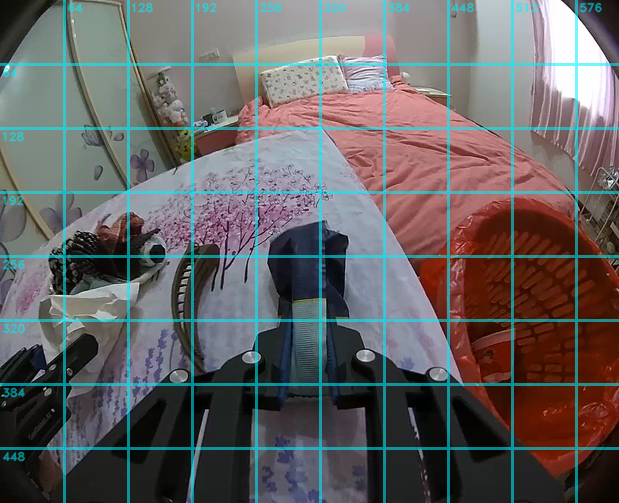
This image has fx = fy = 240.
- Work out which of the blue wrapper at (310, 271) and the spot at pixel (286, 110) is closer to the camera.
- The blue wrapper at (310, 271)
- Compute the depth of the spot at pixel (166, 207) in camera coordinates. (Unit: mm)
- ~280 millimeters
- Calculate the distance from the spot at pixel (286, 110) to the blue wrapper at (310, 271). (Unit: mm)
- ~1673 millimeters
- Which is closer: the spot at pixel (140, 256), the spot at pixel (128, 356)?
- The spot at pixel (128, 356)
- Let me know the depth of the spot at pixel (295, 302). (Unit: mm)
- ~104 millimeters
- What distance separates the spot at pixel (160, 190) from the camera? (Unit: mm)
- ~327 millimeters
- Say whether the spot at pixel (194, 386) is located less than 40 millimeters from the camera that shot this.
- Nope
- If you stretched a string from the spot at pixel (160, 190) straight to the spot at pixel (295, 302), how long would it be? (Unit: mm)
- ~348 millimeters
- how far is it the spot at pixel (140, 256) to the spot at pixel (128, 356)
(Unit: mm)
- ~90 millimeters
